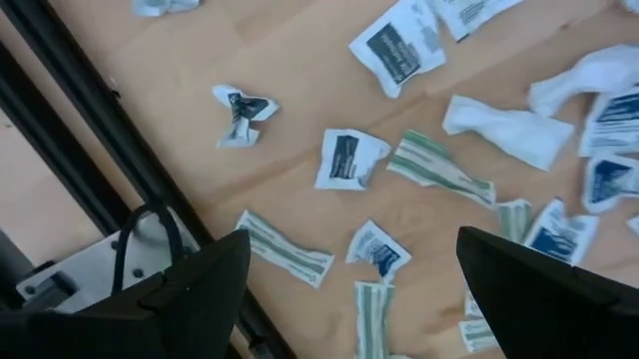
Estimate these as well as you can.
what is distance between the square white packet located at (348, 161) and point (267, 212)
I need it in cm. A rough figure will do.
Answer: 8 centimeters.
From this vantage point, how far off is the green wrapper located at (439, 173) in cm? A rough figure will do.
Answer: 24 centimeters.
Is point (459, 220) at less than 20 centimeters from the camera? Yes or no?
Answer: No.
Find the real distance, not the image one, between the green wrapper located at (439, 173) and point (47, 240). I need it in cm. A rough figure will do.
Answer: 36 centimeters.
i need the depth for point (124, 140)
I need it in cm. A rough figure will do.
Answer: 25 centimeters.
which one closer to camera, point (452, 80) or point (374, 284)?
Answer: Point (452, 80).
